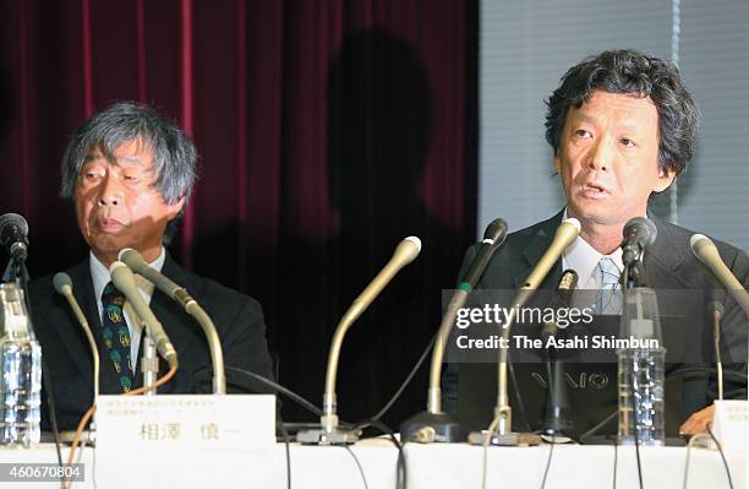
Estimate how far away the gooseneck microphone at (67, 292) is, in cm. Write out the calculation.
Opposite edges: (55, 274), (99, 394)
True span across the view ~ 24.4 cm
Span in pixels = sqrt((99 - 55)**2 + (394 - 274)**2) = 128 px
Focal length ~ 2430 px
Distance = focal length * true span / span in pixels = 2430 * 24.4 / 128 = 463.2 cm
